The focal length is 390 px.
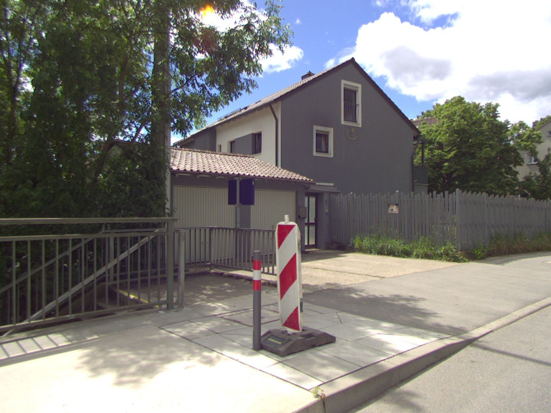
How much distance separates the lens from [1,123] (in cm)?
780

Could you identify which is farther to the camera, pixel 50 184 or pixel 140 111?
pixel 140 111

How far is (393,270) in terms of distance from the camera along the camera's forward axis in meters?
9.41

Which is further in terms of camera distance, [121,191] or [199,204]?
[199,204]

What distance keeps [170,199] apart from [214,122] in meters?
13.8

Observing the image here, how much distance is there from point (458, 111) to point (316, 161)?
29.8 meters

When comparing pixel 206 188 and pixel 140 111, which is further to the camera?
pixel 206 188

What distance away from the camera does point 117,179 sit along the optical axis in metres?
7.25

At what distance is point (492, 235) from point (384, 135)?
363 inches

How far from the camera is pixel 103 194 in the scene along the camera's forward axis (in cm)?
711

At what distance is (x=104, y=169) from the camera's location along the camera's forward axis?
25.1 ft

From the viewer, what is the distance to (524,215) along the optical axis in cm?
1439

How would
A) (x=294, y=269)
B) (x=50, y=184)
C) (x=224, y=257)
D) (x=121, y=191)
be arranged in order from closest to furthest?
(x=50, y=184) → (x=121, y=191) → (x=224, y=257) → (x=294, y=269)

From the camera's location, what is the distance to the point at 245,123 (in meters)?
20.0

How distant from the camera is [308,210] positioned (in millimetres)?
14618

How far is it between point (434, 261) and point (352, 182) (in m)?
8.89

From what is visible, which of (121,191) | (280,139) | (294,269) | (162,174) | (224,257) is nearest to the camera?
(121,191)

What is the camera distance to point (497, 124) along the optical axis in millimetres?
37304

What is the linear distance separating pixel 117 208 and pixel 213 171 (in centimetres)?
390

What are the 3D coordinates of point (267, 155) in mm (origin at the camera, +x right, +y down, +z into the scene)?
(-381, -2308, 18182)

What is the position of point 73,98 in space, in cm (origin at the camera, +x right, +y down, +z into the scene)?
(-322, -165, 612)

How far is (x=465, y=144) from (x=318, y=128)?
83.8 feet

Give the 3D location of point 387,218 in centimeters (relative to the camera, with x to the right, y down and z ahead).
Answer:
(382, 40, 1334)
